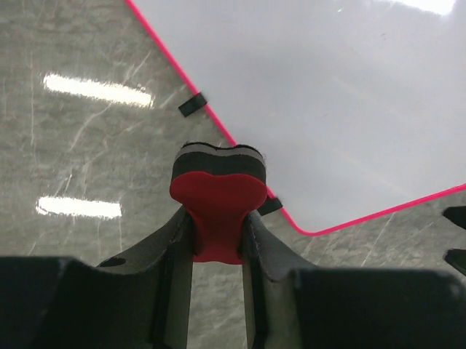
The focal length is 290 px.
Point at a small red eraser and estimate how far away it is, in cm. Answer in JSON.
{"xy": [217, 211], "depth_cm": 12.6}
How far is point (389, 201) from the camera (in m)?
0.304
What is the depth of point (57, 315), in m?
0.033
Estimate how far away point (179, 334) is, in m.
0.095
